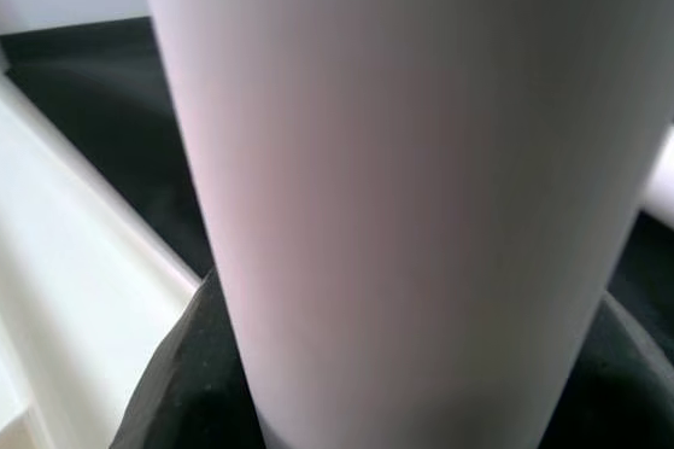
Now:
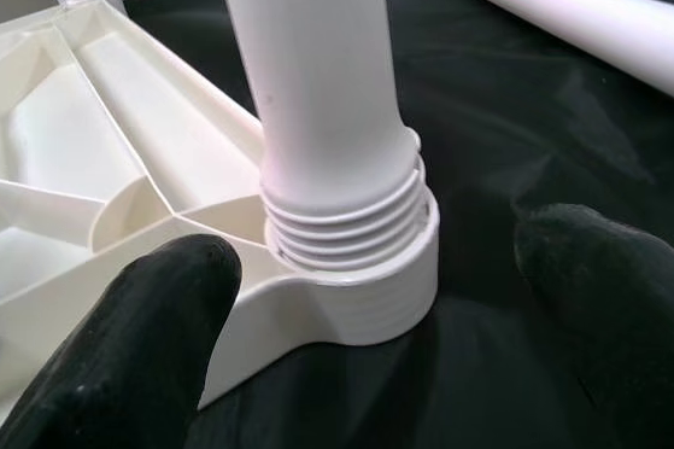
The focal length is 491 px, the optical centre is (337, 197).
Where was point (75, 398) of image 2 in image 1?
on the gripper
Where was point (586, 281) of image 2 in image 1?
on the gripper
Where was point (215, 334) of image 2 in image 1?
on the gripper
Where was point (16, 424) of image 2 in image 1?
on the gripper
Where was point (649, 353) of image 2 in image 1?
on the gripper
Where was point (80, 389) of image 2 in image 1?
on the gripper
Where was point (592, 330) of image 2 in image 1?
on the gripper
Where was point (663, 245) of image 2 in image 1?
on the gripper
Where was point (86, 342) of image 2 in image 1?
on the gripper
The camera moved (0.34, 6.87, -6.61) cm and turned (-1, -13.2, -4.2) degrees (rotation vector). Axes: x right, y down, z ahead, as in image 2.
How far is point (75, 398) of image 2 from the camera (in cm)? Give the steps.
In image 1: it moves with the camera, so can't triangulate
Depth by eye ~ 5.6 cm
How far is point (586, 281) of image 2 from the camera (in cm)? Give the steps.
In image 1: it moves with the camera, so can't triangulate
Depth by eye ~ 7.8 cm
